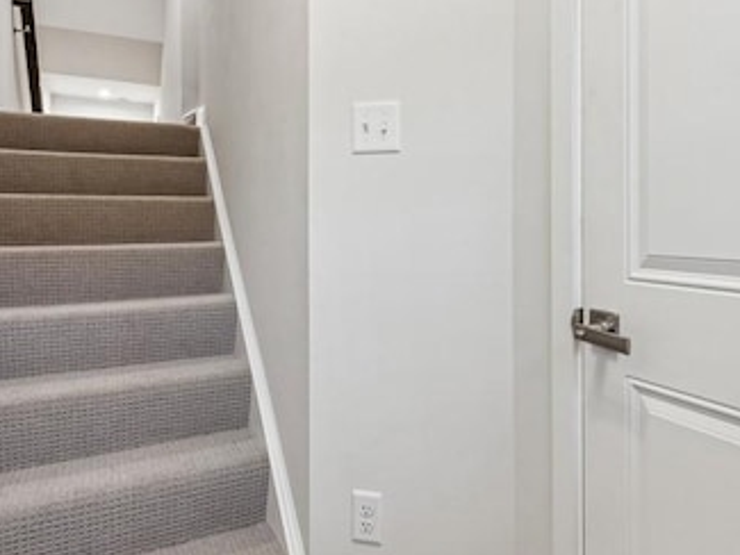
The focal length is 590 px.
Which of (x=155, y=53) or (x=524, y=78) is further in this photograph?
(x=155, y=53)

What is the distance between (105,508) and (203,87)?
2146 millimetres

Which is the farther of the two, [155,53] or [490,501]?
[155,53]

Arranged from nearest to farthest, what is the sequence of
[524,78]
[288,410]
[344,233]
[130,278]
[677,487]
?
[677,487], [524,78], [344,233], [288,410], [130,278]

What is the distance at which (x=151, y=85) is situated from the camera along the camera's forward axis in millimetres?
5674

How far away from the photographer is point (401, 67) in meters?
1.27

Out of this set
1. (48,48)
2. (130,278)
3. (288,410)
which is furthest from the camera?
(48,48)

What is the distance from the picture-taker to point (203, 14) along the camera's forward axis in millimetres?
3112

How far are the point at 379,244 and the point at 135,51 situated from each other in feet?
16.8

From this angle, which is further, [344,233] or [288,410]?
[288,410]

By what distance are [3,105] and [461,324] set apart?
3.12m

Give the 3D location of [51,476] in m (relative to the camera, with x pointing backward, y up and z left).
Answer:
(-1.72, -0.49, 0.79)

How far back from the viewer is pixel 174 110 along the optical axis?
15.8 feet

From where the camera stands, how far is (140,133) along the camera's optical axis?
3035 mm

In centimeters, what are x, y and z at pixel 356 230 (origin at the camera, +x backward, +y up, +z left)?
(-136, 11, 2)

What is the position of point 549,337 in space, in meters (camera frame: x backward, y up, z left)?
(-1.14, -0.12, -0.36)

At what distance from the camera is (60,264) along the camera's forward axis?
2.21m

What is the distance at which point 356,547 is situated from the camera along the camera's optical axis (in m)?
1.44

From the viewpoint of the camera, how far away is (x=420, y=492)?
1.36 meters

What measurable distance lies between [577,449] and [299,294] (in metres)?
0.75

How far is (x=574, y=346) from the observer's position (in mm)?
1072

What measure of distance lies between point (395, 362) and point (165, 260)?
4.30 feet

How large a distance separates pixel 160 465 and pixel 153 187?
4.82ft
